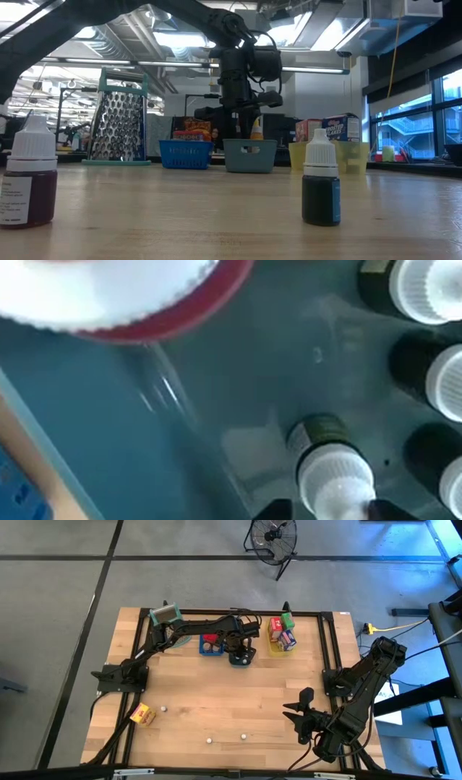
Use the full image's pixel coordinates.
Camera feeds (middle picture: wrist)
Query: Pixel (x=35, y=481) and the small dark bottle at pixel (x=321, y=443): which one is nearer to the camera? Reply in plain English.
Result: It looks like the small dark bottle at pixel (x=321, y=443) is nearer.
Query: Pixel (x=210, y=510) and pixel (x=78, y=458): which one is nearer to the camera? Reply in plain English.
Result: It looks like pixel (x=78, y=458) is nearer.
Query: Pixel (x=49, y=399) and pixel (x=231, y=484): which one is nearer to the camera? Reply in plain English.
Result: It looks like pixel (x=49, y=399) is nearer.
